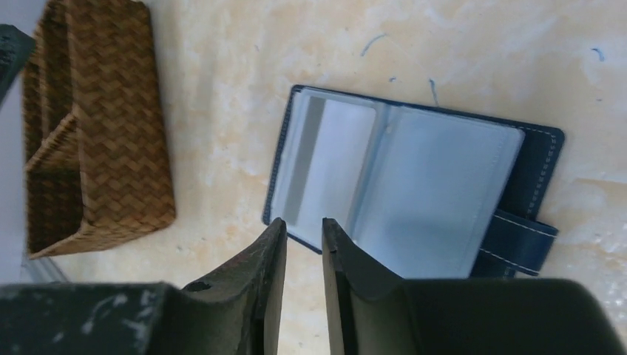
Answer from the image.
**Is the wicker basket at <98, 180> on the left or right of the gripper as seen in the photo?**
Left, judging by the image.

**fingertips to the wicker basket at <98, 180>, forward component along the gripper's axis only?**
Around 10.0 cm forward.

